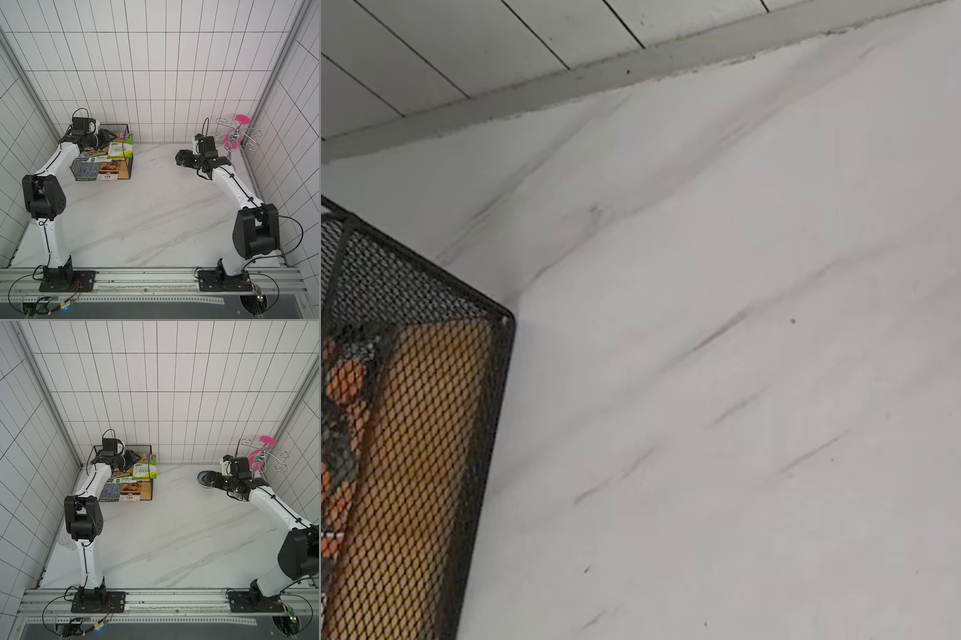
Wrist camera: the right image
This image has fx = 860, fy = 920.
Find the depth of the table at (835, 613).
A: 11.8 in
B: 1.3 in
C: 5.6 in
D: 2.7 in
A
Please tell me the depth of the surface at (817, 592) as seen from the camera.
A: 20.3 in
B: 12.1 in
B
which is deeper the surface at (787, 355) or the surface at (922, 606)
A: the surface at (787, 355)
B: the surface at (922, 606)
A
